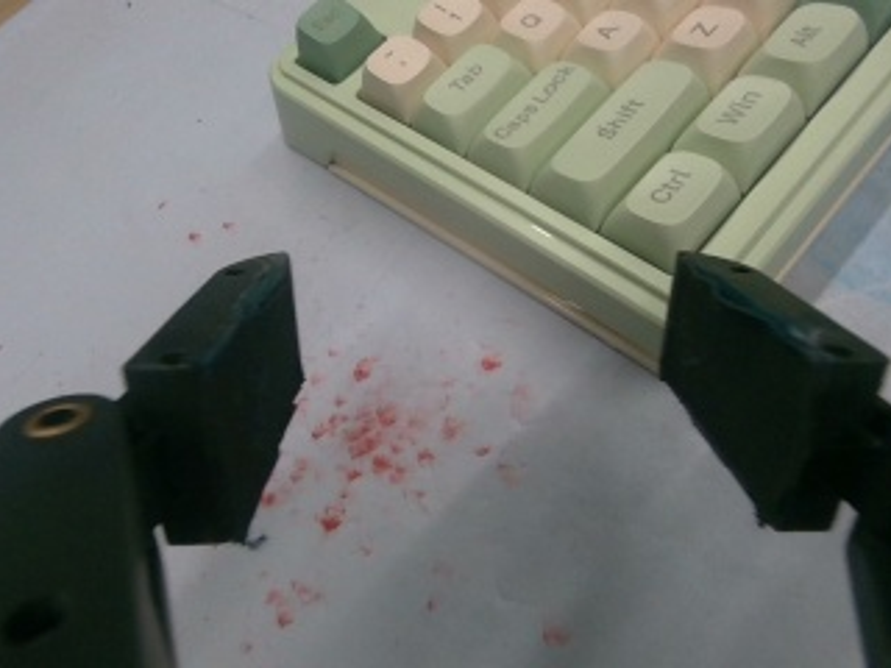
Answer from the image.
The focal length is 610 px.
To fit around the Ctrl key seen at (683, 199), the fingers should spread 0.023 m.
